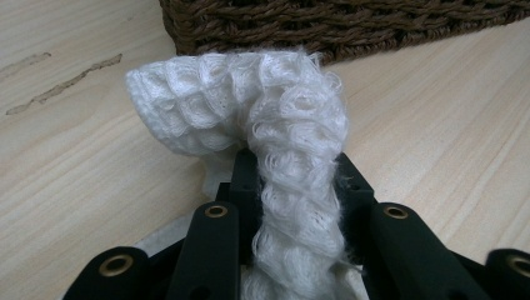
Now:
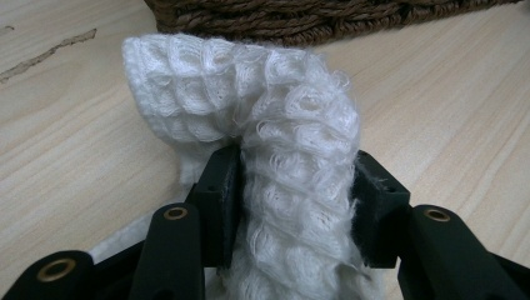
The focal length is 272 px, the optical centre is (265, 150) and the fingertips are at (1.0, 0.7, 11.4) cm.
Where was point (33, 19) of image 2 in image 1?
[67, 46]
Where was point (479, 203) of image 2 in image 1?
[470, 212]
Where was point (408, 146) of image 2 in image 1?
[403, 160]
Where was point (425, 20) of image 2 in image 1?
[419, 43]
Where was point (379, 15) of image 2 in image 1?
[376, 40]
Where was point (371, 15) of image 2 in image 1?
[369, 40]
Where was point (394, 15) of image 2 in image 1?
[390, 39]
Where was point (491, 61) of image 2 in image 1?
[482, 80]
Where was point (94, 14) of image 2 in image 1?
[120, 40]
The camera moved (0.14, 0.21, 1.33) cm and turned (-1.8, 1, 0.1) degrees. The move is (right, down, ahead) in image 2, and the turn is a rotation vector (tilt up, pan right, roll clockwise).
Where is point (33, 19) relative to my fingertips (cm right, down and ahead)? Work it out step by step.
Match in image 1: (67, 46)
Lens distortion: small
With the camera's turn undone = (67, 46) rotated by (1.8, -1, -0.1) degrees = (57, 35)
Disparity in x = 57 − 33 = 24 px
Pixels from centre = 57 − 265 = -208 px
Depth = (focal length × move right − pixels from centre × move ahead) / disparity = (272 × 0.14 − (-208) × 1.33) / 24 = (38.08 − (-276.64)) / 24 = 314.72 / 24 = 13.1 cm
Right of the camera ≈ -11.3 cm
Down from the camera ≈ -6.4 cm
From the fingertips = (right, down, depth) − fingertips = (-11.3, -6.4, 13.1) − (1.0, 0.7, 11.4) = (-12.3, -7.1, 1.7) cm
Would closing now pinch that exact spot? no
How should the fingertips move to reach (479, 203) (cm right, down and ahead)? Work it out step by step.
Match in image 1: (470, 212)
Lens distortion: small
With the camera's turn undone = (470, 212) rotated by (1.8, -1, -0.1) degrees = (461, 202)
Disparity in x = 461 − 479 = -18 px
Pixels from centre = 461 − 265 = 196 px
Depth = (focal length × move right − pixels from centre × move ahead) / disparity = (272 × 0.14 − 196 × 1.33) / (-18) = (38.08 − 260.68) / (-18) = -222.6 / (-18) = 12.4 cm
Right of the camera = (x − centre x) × depth / focal length = (479 − 265) × 12.4 / 272 = 9.8 cm
Down from the camera = (y − centre y) × depth / focal length = (203 − 150) × 12.4 / 272 = 2.4 cm
From the fingertips = (right, down, depth) − fingertips = (9.8, 2.4, 12.4) − (1.0, 0.7, 11.4) = (8.8, 1.7, 1.0) cm
Would closing now pinch that exact spot? no
